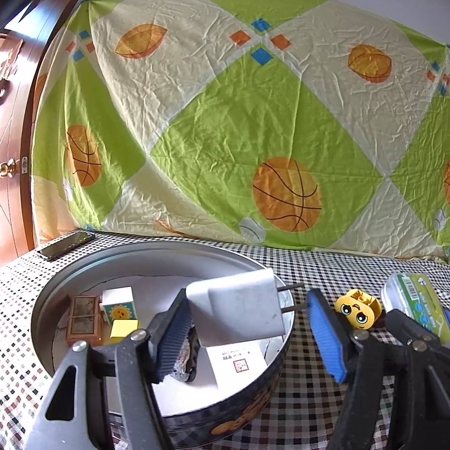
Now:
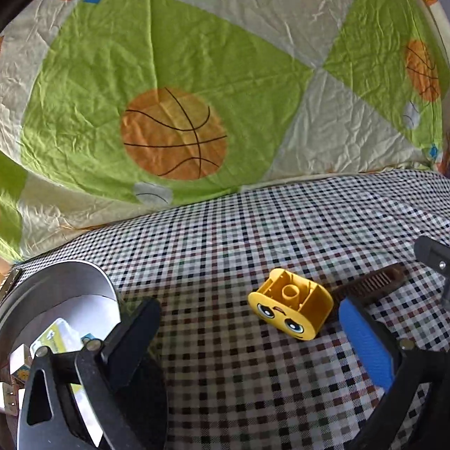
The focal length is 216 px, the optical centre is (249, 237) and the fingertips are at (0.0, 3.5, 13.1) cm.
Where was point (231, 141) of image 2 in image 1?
[322, 213]
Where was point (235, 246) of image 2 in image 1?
[315, 280]
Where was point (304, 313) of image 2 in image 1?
[372, 308]
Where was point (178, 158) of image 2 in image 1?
[285, 212]
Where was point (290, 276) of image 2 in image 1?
[361, 293]
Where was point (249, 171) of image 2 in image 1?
[325, 237]
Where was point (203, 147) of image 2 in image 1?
[305, 211]
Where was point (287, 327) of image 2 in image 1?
[356, 319]
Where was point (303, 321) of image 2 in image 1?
[370, 314]
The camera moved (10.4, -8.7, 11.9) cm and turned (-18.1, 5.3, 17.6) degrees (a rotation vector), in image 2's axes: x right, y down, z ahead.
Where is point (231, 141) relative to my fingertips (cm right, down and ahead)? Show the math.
Match in image 1: (322, 213)
Lens distortion: too large to triangulate
Depth ≈ 30.5 cm
Right of the camera ≈ -2.8 cm
Down from the camera ≈ -14.7 cm
Offset = (right, down, depth) - fingertips = (-2.8, -14.7, 30.5) - (0.0, 3.5, 13.1) = (-2.8, -18.2, 17.4) cm
Between the fingers? no
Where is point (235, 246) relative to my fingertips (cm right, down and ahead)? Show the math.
Match in image 1: (315, 280)
Lens distortion: too large to triangulate
Depth ≈ 27.0 cm
Right of the camera = (x - centre x) * depth / focal length = (235 - 249) * 27.0 / 216 = -1.8 cm
Down from the camera = (y - centre y) * depth / focal length = (246 - 237) * 27.0 / 216 = 1.1 cm
Offset = (right, down, depth) - fingertips = (-1.8, 1.1, 27.0) - (0.0, 3.5, 13.1) = (-1.8, -2.4, 13.9) cm
Between the fingers? no
